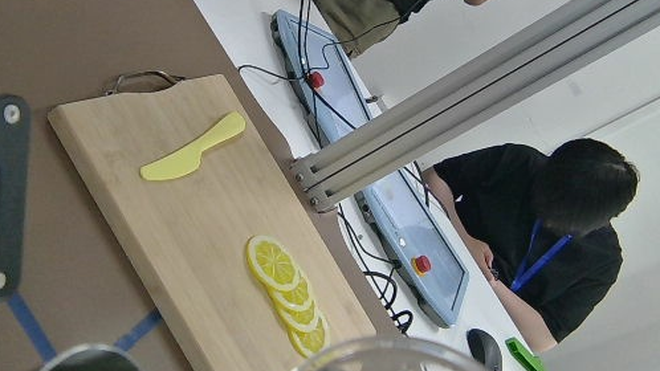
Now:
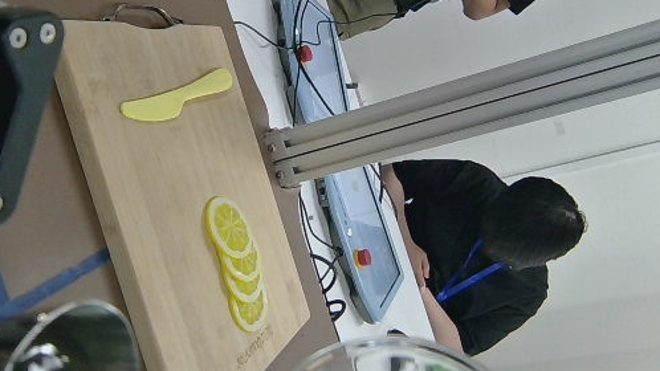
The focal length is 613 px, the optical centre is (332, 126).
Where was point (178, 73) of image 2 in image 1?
[189, 127]
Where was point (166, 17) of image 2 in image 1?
[167, 78]
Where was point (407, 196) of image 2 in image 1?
[456, 194]
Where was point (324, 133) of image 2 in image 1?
[347, 149]
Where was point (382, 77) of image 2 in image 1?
[402, 84]
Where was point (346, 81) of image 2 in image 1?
[365, 96]
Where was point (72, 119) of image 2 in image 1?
[96, 194]
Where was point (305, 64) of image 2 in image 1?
[319, 89]
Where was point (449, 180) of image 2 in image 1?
[494, 168]
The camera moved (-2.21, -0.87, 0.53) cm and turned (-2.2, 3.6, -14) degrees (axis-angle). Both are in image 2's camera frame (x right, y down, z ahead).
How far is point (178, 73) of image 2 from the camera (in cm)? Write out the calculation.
Match in image 1: (189, 127)
Lens distortion: small
Without the rotation = (189, 127) rotated by (2.2, -3.6, 14) degrees = (155, 63)
Disparity in x = 155 - 178 = -23 px
Pixels from centre = 155 - 332 = -177 px
Depth = (focal length * move right - pixels from centre * move ahead) / disparity = (613 * (-2.21) - (-177) * 0.53) / (-23) = (-1354.73 - (-93.81)) / (-23) = -1260.92 / (-23) = 54.8 cm
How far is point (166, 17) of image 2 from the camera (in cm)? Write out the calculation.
Match in image 1: (167, 78)
Lens distortion: small
Without the rotation = (167, 78) rotated by (2.2, -3.6, 14) degrees = (144, 9)
Disparity in x = 144 - 166 = -22 px
Pixels from centre = 144 - 332 = -188 px
Depth = (focal length * move right - pixels from centre * move ahead) / disparity = (613 * (-2.21) - (-188) * 0.53) / (-22) = (-1354.73 - (-99.64)) / (-22) = -1255.09 / (-22) = 57.0 cm
